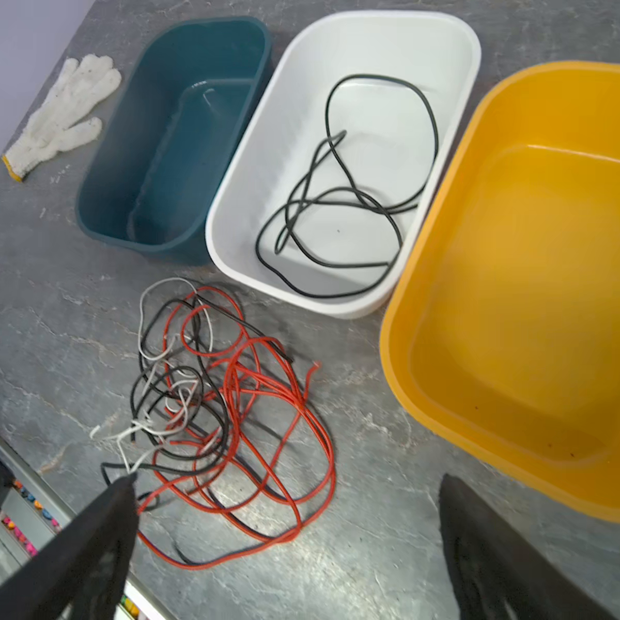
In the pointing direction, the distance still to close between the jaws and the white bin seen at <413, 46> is 11.5 inches.
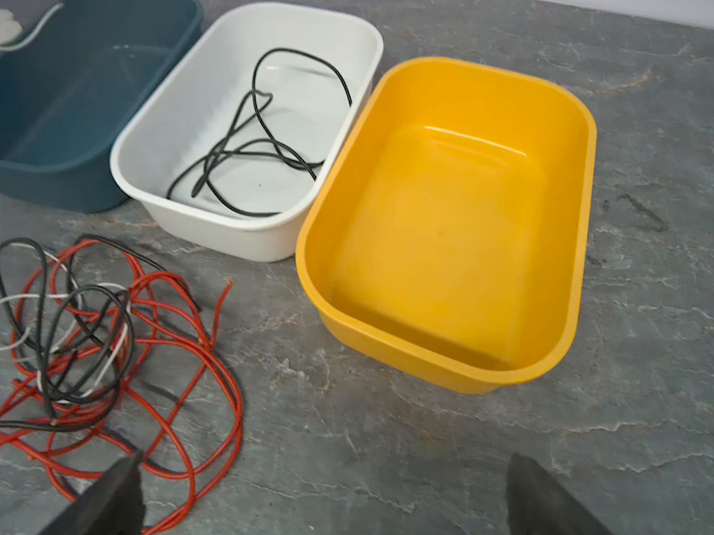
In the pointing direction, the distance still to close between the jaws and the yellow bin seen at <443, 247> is 9.0 inches.
